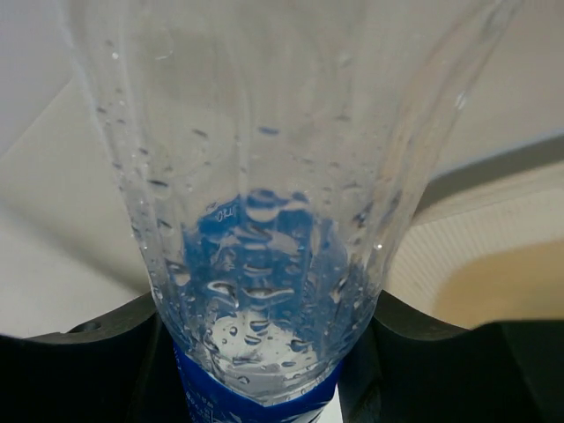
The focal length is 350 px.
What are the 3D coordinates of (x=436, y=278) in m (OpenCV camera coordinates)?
(0.134, 0.057, 0.304)

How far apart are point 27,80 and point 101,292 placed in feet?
2.067

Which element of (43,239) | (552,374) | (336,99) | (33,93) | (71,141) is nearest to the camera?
(552,374)

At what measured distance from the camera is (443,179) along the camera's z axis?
0.815ft

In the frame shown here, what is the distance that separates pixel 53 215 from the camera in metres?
0.856

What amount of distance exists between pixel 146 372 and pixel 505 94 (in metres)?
0.562

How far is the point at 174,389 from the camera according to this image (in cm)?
8.8

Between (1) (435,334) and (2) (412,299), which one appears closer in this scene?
(1) (435,334)

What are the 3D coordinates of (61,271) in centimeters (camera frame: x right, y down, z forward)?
(-60.3, 15.7, 93.5)

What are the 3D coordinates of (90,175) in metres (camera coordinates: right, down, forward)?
(-0.405, -0.080, 0.723)

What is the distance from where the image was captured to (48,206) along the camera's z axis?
2.717 ft

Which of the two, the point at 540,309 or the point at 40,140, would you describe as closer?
the point at 540,309

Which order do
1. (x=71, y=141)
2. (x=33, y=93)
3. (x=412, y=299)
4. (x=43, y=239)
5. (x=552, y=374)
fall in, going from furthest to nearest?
(x=43, y=239)
(x=71, y=141)
(x=33, y=93)
(x=412, y=299)
(x=552, y=374)

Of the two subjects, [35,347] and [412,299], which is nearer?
[35,347]

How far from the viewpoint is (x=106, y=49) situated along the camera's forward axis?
34.1 centimetres

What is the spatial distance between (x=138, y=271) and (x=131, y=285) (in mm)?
97

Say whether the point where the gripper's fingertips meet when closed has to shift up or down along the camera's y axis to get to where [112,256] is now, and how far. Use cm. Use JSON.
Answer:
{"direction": "down", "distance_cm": 9.8}

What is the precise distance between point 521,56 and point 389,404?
1.719 ft

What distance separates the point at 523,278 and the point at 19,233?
107.0 cm

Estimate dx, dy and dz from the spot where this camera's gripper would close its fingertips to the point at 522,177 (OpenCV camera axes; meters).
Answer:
(0.169, -0.044, 0.088)

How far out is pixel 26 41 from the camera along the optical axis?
51.9 cm

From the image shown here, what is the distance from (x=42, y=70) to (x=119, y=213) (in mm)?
345

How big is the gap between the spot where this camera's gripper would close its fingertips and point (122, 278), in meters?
1.044

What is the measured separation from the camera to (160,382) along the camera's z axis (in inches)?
3.07

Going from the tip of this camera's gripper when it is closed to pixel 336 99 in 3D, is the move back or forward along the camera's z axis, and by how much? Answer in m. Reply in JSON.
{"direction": "forward", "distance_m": 0.204}

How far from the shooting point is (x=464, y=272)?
31.1cm

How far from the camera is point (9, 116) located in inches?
24.89
